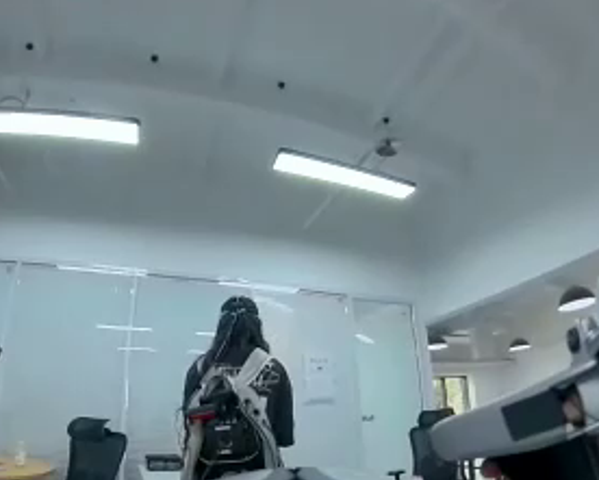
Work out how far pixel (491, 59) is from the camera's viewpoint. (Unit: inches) About 93.9 in
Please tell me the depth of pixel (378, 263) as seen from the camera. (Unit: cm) About 367.6 cm
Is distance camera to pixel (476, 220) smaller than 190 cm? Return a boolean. False
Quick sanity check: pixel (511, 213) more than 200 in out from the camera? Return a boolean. False
